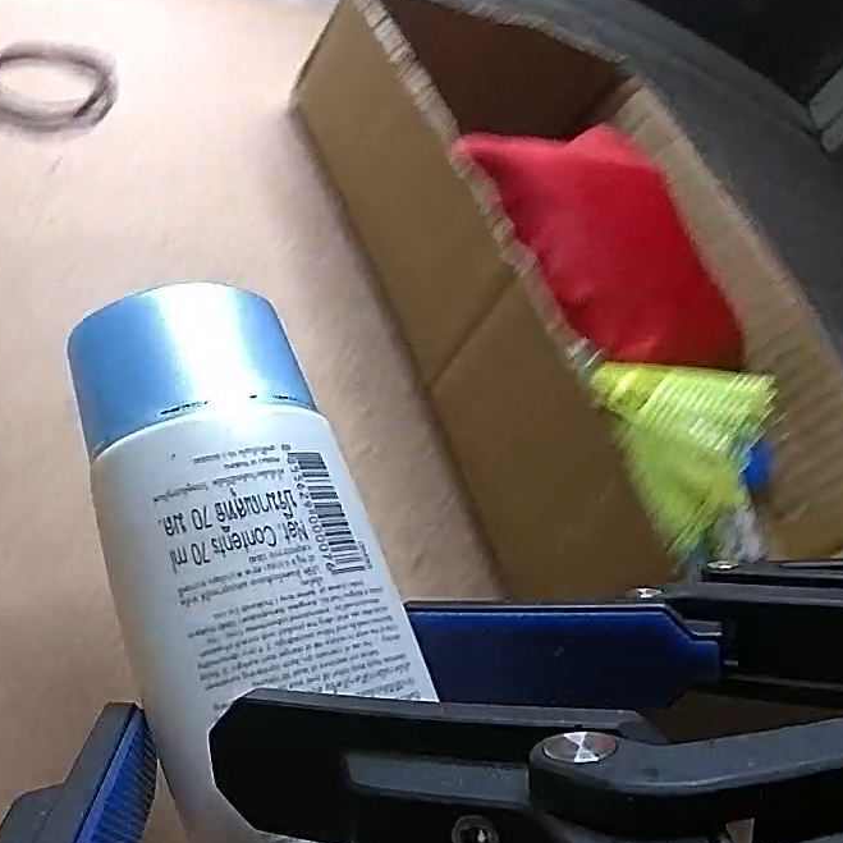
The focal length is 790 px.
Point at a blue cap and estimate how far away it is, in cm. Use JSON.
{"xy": [155, 356], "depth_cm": 12.9}
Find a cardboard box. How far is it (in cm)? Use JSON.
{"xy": [404, 73], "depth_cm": 22.2}
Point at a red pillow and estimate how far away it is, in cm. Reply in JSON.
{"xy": [589, 206], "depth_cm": 26.5}
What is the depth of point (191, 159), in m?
0.264
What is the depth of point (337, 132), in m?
0.264
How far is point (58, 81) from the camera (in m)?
0.257
